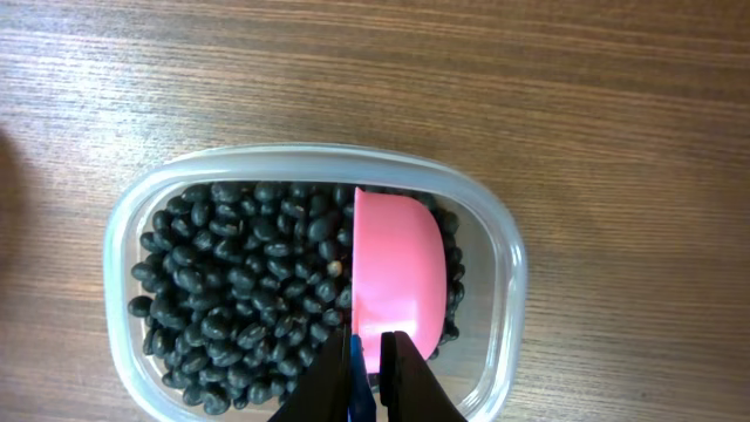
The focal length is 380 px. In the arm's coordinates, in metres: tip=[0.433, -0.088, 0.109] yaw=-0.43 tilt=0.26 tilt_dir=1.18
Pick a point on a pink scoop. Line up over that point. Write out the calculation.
Pink scoop: at (400, 256)
Where the gripper would land: (372, 294)
Offset right in the image ≈ 0.010 m
Offset up in the image ≈ 0.012 m
Image right, in the arm's axes = (cos(yaw), sin(yaw)) = (cos(-0.43), sin(-0.43)) = (0.909, -0.417)
Image up, in the arm's axes = (-sin(yaw), cos(yaw)) = (0.417, 0.909)
Move = offset right × image right + offset up × image up = 0.010 × (0.909, -0.417) + 0.012 × (0.417, 0.909) = (0.014, 0.007) m
Goal = tip + move = (0.433, -0.088) + (0.014, 0.007) = (0.447, -0.081) m
Distance to move = √(0.014² + 0.007²) = 0.016 m
Lined up before the move (within 0.02 m)? 0.016 < 0.02, so yes
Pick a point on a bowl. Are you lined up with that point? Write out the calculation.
Bowl: at (475, 363)
Where the gripper would land: (372, 294)
Offset right in the image ≈ 0.059 m
Offset up in the image ≈ -0.075 m
Image right, in the arm's axes = (cos(yaw), sin(yaw)) = (cos(-0.43), sin(-0.43)) = (0.909, -0.417)
Image up, in the arm's axes = (-sin(yaw), cos(yaw)) = (0.417, 0.909)
Move = offset right × image right + offset up × image up = 0.059 × (0.909, -0.417) + (-0.075) × (0.417, 0.909) = (0.022, -0.093) m
Goal = tip + move = (0.433, -0.088) + (0.022, -0.093) = (0.455, -0.181) m
Distance to move = √(0.022² + (-0.093)²) = 0.096 m
Lined up (within 0.02 m)? 0.096 ≥ 0.02, so no
